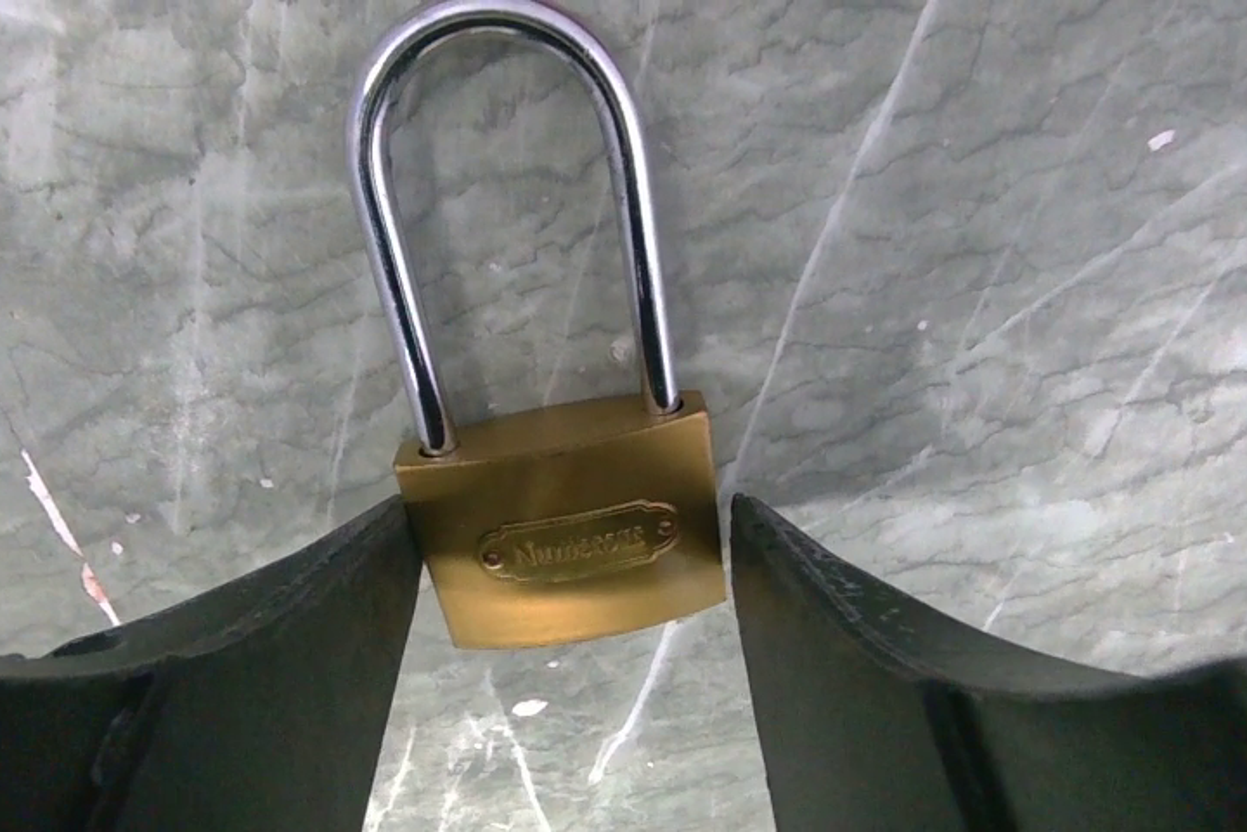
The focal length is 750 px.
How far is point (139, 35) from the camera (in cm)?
11.0
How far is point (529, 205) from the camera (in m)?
0.12
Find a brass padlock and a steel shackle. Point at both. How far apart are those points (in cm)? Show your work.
Brass padlock: pixel (560, 494), depth ≈ 13.4 cm
Steel shackle: pixel (570, 35), depth ≈ 11.2 cm
Offset in the image plane ≈ 7.1 cm
Depth offset = 13.4 − 11.2 = 2.2 cm
Straight-line distance = √(offset in the image plane² + depth offset²) = √(7.1² + 2.2²) = 7.4 cm
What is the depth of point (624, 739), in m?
0.19
